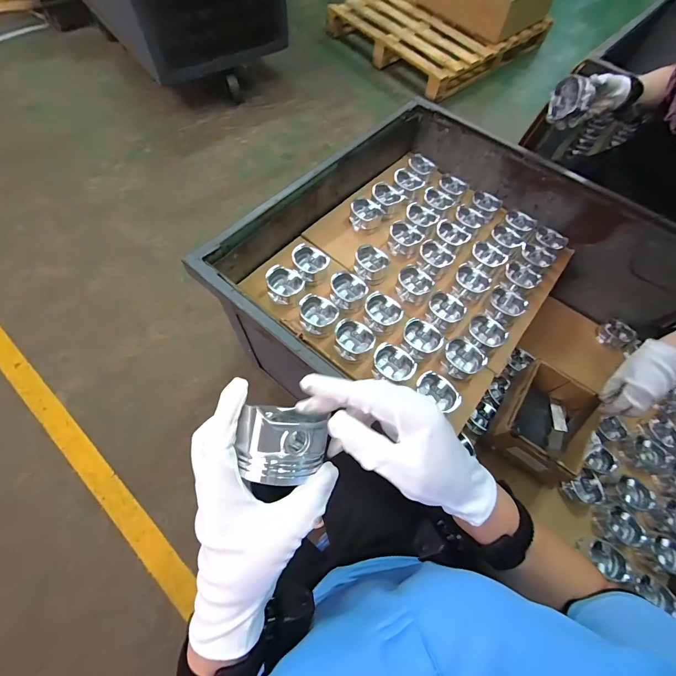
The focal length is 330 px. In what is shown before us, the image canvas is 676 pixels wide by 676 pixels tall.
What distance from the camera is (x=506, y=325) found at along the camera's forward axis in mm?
717

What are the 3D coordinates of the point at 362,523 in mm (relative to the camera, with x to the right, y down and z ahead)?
(39, 297, 536)

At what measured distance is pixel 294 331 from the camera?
0.556 meters

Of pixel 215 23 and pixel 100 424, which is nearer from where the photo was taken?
pixel 100 424

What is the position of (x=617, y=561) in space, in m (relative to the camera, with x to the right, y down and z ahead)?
(0.540, 0.431, 0.645)

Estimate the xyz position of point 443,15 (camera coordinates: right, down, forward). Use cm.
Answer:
(61.2, -187.8, 194.6)

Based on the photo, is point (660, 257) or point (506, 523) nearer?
point (506, 523)

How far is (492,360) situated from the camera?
0.661 m

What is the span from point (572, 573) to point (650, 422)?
0.694m

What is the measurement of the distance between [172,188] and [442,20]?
1.845m

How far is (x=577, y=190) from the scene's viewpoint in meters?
0.756

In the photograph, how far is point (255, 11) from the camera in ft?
5.271

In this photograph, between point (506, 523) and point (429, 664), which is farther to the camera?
point (506, 523)

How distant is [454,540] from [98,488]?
3.701ft

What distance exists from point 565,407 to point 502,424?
0.177 meters

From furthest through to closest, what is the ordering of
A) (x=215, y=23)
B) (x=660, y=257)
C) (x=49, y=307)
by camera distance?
(x=215, y=23), (x=49, y=307), (x=660, y=257)

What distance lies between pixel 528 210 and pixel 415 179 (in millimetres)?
296

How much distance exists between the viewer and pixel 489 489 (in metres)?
0.270

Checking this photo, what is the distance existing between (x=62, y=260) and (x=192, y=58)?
115.9 cm

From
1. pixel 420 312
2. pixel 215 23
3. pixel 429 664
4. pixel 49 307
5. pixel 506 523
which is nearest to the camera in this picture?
pixel 429 664

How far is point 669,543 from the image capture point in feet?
2.128

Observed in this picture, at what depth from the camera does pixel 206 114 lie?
1.850 metres

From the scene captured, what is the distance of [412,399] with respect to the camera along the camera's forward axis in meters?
0.267
